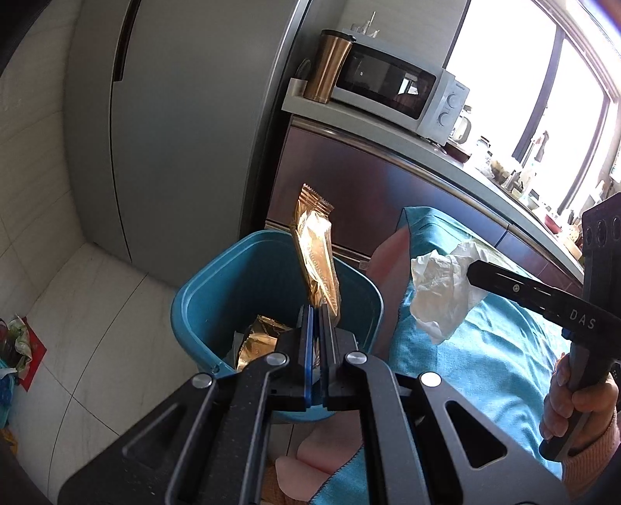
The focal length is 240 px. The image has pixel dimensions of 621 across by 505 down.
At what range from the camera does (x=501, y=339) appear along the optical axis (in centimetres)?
20.7

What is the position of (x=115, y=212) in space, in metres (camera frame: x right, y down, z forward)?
(-0.744, -0.146, 0.662)

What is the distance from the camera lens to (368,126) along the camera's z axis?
19.48 inches

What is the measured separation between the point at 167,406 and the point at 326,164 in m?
0.592

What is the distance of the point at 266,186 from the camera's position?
0.657 meters

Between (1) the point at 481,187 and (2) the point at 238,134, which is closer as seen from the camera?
(2) the point at 238,134

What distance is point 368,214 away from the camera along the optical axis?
0.640 m

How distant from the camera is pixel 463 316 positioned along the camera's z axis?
0.431 ft

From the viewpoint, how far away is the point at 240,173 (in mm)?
523

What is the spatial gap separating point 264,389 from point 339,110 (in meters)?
0.577

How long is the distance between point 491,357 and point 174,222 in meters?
0.793

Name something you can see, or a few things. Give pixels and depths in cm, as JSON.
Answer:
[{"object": "open blue bin", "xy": [202, 295], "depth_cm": 23.6}, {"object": "gold wrapper", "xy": [316, 256], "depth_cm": 14.0}, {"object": "grey fridge", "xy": [175, 136], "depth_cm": 47.4}, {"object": "counter", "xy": [388, 128], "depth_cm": 53.1}, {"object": "microwave", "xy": [392, 84], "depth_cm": 56.1}]

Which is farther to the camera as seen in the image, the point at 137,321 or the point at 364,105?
the point at 137,321

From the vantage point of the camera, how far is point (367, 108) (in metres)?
0.623

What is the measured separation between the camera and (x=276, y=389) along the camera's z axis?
69 millimetres

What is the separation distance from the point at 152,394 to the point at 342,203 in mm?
879

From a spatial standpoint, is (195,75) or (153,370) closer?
(195,75)

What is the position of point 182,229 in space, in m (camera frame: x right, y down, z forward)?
(-0.402, -0.067, 0.659)
